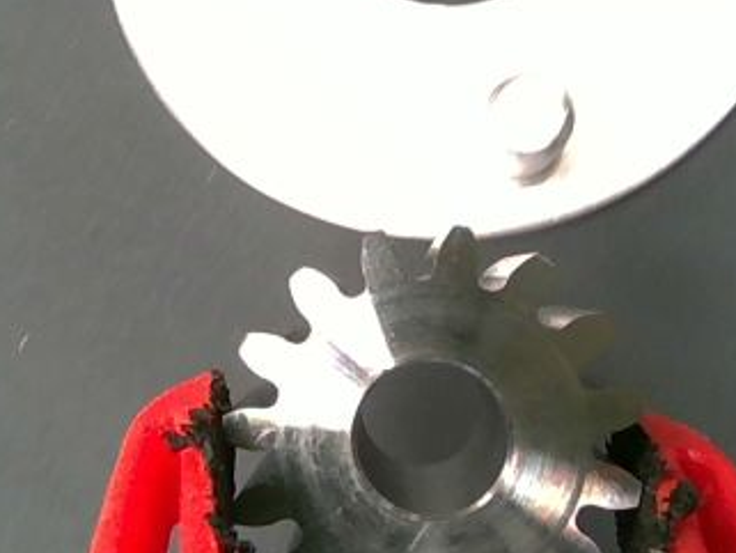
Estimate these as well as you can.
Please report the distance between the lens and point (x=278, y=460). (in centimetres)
8.7 centimetres

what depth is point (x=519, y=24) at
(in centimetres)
16.5 centimetres

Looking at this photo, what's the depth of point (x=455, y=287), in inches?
3.5 inches

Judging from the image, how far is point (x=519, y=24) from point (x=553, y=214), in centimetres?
3.6 centimetres

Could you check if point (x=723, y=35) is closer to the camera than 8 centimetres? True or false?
false

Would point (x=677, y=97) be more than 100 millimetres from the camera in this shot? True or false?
true

